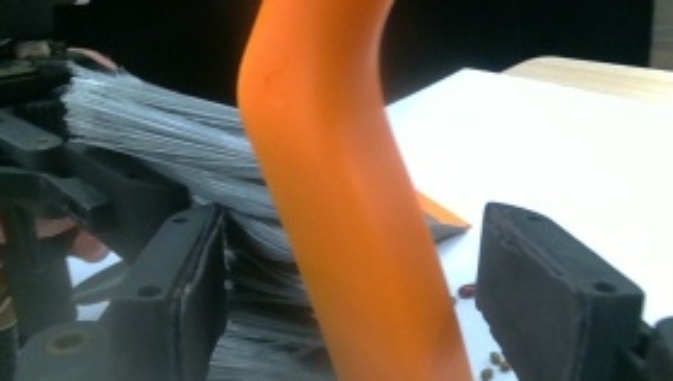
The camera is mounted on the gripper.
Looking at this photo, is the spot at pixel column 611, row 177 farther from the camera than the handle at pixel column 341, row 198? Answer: yes
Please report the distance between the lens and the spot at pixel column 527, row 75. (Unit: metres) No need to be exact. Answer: 0.58
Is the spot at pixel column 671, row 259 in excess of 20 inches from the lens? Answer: no
